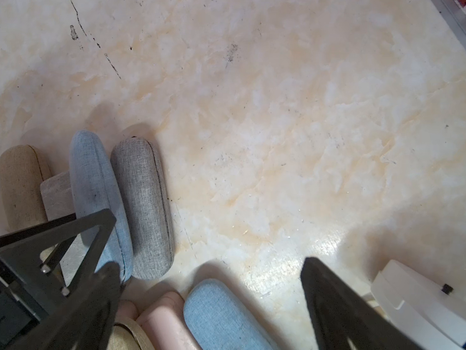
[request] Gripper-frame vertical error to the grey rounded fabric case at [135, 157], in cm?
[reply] Shift 2.6 centimeters down.
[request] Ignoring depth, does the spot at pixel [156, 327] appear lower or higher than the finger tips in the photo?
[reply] In the photo, the spot at pixel [156, 327] appears lower than the finger tips.
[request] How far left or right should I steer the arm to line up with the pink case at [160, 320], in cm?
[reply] About 5.9 centimeters left.
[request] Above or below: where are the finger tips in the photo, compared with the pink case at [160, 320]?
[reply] In the photo, the finger tips are above the pink case at [160, 320].
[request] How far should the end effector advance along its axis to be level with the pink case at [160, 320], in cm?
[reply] 8.1 centimeters.
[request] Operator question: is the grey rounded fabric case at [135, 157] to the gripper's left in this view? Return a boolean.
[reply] True
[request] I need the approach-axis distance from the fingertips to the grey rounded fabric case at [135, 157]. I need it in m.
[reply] Roughly 0.167 meters.
